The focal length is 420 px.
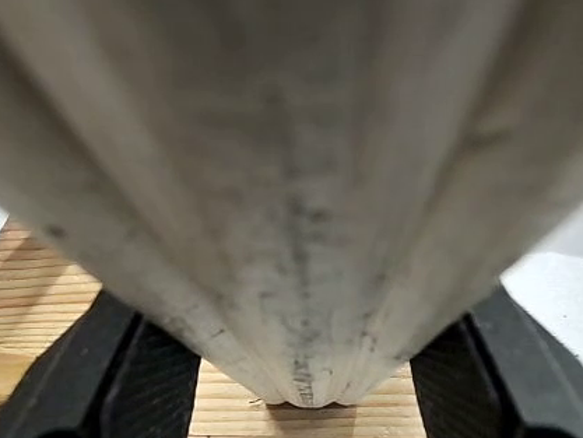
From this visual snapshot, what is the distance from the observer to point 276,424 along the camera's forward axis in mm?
148

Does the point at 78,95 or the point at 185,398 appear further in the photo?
the point at 185,398

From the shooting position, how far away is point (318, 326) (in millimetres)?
64

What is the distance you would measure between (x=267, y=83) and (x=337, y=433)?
135 mm

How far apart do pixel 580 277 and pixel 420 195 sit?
0.175 m

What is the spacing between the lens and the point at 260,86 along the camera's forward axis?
0.034 metres

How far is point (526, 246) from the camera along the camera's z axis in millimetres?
51

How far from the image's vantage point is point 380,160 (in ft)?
0.129

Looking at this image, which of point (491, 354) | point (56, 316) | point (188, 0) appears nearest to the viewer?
point (188, 0)

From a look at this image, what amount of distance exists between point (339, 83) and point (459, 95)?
0.010 meters

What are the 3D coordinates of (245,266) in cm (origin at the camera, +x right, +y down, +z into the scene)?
(-0.6, 0.6, 5.3)

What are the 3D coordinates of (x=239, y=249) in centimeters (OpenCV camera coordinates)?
(-0.6, 0.4, 5.0)

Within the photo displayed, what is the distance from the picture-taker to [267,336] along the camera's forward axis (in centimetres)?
6.7

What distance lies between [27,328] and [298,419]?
4.72 inches

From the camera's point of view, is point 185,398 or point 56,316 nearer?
point 185,398

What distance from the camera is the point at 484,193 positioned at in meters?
0.043

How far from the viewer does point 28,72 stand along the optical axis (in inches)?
1.34

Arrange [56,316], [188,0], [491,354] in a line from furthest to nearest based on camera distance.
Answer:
1. [56,316]
2. [491,354]
3. [188,0]

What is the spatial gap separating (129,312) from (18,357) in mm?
130

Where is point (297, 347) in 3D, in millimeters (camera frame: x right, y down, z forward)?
(1, 21, 70)

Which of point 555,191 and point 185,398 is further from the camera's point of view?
point 185,398

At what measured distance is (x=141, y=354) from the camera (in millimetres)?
64

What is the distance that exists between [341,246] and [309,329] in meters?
0.021
